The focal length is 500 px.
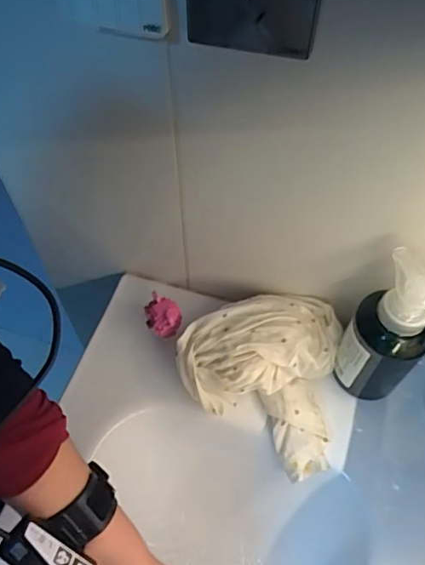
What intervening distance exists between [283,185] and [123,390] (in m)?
0.29

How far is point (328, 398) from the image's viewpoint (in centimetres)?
56.6

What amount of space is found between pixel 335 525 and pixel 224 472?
0.422 ft

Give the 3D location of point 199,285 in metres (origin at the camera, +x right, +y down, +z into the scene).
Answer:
(-0.016, 0.003, 0.616)

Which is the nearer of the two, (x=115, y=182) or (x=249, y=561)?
(x=115, y=182)

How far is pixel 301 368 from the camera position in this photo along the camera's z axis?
51.2 cm

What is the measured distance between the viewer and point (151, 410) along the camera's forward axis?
21.87 inches

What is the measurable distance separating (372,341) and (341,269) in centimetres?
8.3

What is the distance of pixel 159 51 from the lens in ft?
1.17

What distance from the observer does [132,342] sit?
1.993ft

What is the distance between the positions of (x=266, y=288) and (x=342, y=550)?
29.0 cm

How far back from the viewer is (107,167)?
48.9 centimetres

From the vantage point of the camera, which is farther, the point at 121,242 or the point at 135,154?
the point at 121,242

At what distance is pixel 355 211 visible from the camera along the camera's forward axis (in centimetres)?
50.3

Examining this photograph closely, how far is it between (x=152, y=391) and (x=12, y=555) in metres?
0.23

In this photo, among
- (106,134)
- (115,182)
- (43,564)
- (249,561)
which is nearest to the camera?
(43,564)

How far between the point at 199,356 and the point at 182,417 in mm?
80

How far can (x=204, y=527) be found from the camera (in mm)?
579

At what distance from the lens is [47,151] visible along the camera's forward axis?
0.49 metres

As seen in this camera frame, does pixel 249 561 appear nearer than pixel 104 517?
No

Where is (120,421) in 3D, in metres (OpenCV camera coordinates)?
(-0.102, 0.153, 0.552)

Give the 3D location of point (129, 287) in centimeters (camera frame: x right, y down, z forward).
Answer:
(-10.9, 0.6, 64.2)

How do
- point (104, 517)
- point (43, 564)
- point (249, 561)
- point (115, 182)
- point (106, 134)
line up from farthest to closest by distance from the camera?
1. point (249, 561)
2. point (115, 182)
3. point (106, 134)
4. point (104, 517)
5. point (43, 564)
